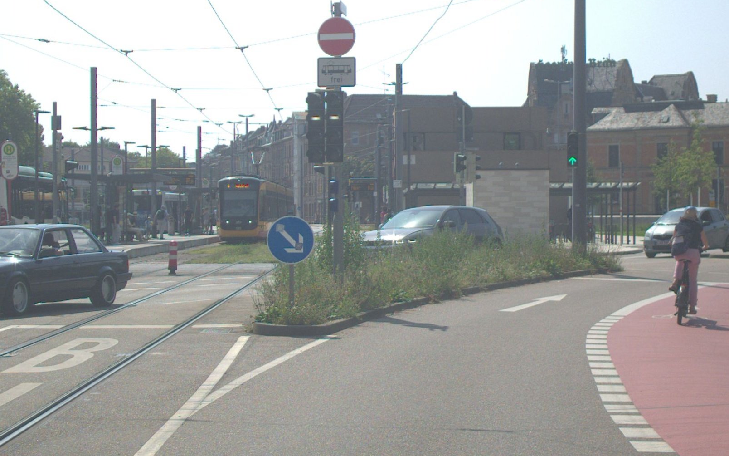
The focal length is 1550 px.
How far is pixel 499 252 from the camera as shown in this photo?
32220mm

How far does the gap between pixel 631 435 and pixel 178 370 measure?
5.09 meters

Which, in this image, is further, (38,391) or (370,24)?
(370,24)

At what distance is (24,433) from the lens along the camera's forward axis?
34.2 feet

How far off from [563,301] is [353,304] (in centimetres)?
623

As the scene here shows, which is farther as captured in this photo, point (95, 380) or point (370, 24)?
point (370, 24)

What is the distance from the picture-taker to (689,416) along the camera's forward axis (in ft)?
38.7

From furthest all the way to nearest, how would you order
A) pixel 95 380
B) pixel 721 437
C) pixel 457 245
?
pixel 457 245 > pixel 95 380 > pixel 721 437

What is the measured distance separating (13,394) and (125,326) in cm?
750

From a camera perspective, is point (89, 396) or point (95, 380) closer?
point (89, 396)

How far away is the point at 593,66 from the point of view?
36528 mm

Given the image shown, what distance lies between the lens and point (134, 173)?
62.9m

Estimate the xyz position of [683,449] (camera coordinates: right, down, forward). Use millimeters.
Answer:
(2085, 1436, 10170)

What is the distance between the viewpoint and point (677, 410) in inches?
481

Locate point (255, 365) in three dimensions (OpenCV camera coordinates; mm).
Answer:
(-1055, 1330, 15058)

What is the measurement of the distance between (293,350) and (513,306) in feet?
26.6

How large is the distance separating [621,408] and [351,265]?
11213 mm

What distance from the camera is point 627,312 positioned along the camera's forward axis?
23352mm

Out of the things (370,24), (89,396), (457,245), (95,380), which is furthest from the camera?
(457,245)

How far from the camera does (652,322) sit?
21.5 metres

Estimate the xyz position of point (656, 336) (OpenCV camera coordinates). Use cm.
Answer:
(360, 133, 1918)

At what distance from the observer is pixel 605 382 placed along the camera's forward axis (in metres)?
14.2

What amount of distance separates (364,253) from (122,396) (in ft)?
47.7
